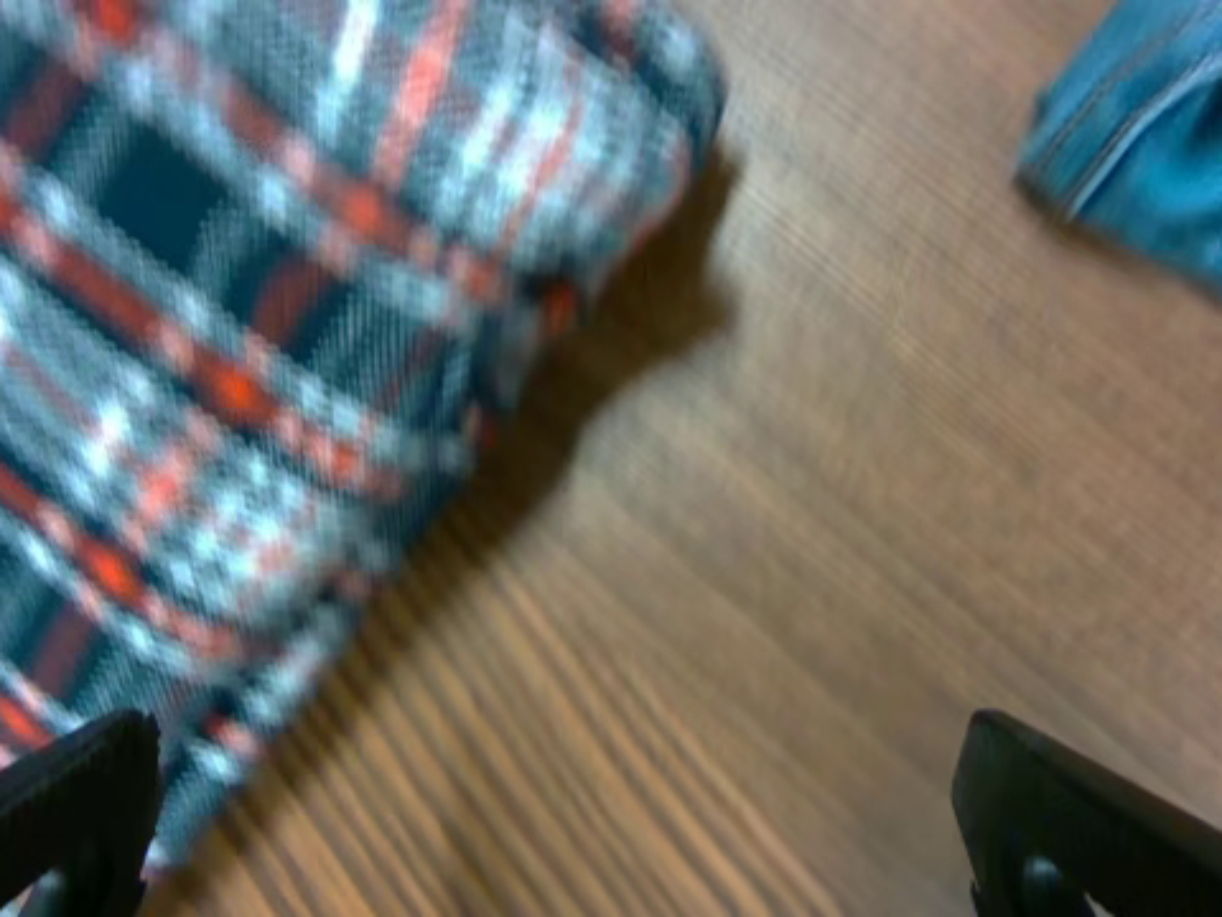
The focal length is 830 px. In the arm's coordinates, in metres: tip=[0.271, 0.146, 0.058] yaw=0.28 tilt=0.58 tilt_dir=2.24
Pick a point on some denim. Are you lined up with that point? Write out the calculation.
Denim: pixel (1200, 151)
Spot straight below the gripper: (648, 656)
Error right in the image: about 0.092 m
Error up in the image: about 0.088 m
Image right, in the arm's axes = (cos(yaw), sin(yaw)) = (cos(0.28), sin(0.28)) = (0.961, 0.276)
Image up, in the arm's axes = (-sin(yaw), cos(yaw)) = (-0.276, 0.961)
Move = error right * image right + error up * image up = 0.092 * (0.961, 0.276) + 0.088 * (-0.276, 0.961) = (0.064, 0.110) m
Goal = tip + move = (0.271, 0.146) + (0.064, 0.110) = (0.335, 0.256) m
Length of the move = sqrt(0.064^2 + 0.110^2) = 0.127 m
Lined up (within 0.02 m)? 0.127 >= 0.02, so no
